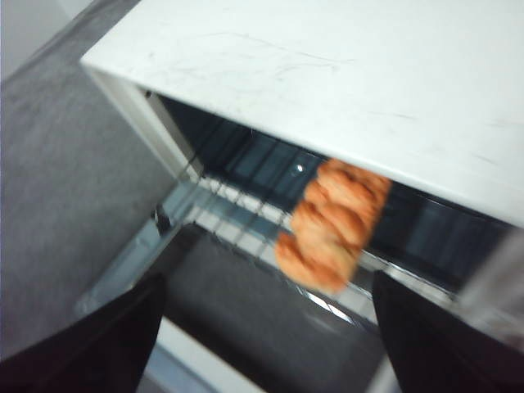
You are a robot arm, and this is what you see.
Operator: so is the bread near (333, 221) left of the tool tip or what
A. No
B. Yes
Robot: A
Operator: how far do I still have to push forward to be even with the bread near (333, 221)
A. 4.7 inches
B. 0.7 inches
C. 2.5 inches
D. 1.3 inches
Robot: A
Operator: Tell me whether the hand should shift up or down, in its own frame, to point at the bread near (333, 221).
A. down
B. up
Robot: A
